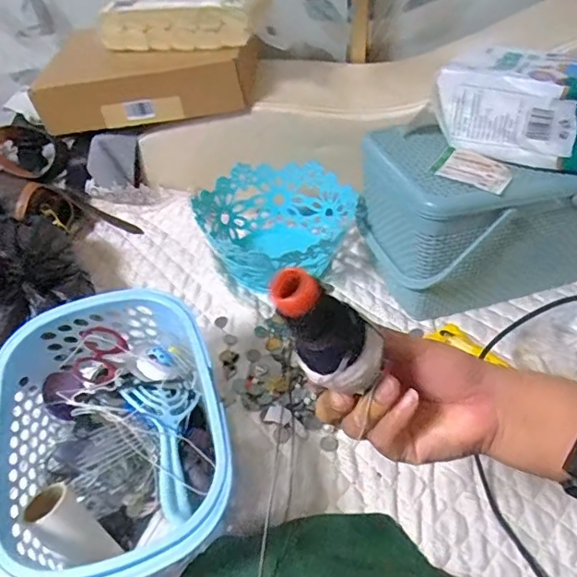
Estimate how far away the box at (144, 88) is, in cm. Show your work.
Endpoints: (30, 88), (258, 59)
Real span ≈ 40.8 cm
Span in the image = √((258 - 30)² + (88 - 59)²) = 230 px
Focal length ≈ 530 px
Distance from the camera = focal length × real span / span in the image = 530 × 40.8 / 230 = 94.0 cm
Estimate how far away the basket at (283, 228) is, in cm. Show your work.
Endpoints: (190, 203), (357, 203)
Real span ≈ 26.3 cm
Span in the image = 357 - 190 = 167 px
Distance from the camera = focal length × real span / span in the image = 530 × 26.3 / 167 = 83.5 cm
